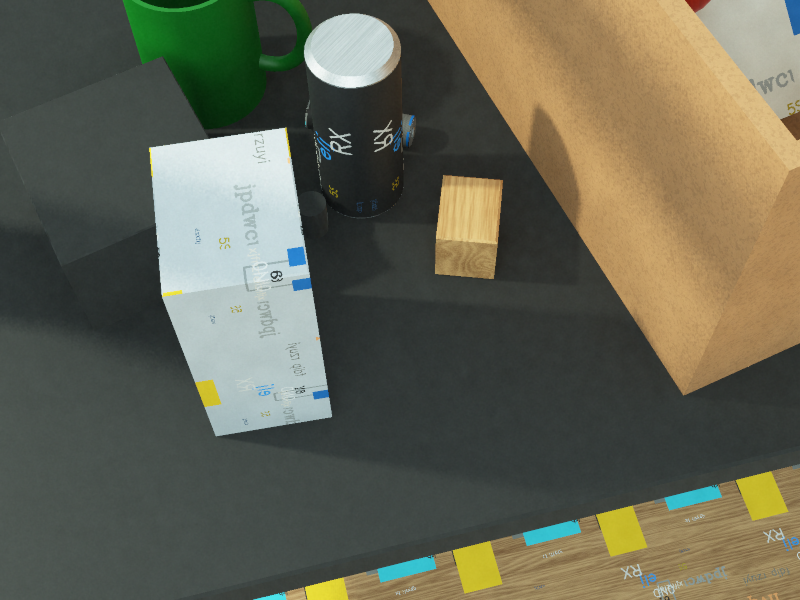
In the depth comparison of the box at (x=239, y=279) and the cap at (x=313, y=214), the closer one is the box.
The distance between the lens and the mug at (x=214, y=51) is 28.0 in.
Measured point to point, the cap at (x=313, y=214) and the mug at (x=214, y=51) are 4.6 in apart.
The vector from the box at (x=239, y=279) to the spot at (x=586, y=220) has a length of 10.3 in.
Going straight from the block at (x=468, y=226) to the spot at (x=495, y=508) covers 6.4 in.
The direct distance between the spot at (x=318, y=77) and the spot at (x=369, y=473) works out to 8.7 in.
